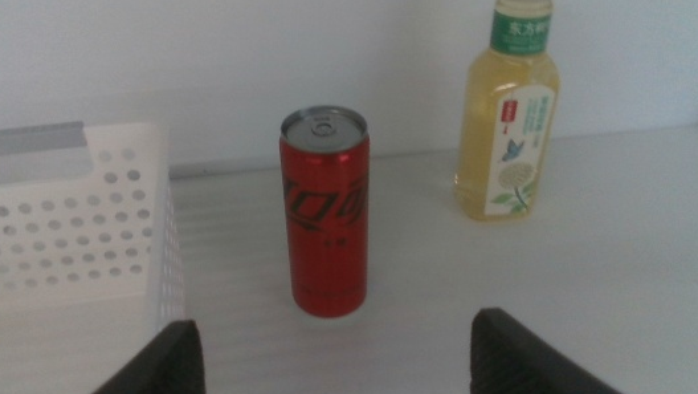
| estimated depth of the tape (metres) | Not in view. |
| camera depth of the spot at (277,116) (metres) | 0.560 |
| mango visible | No. |
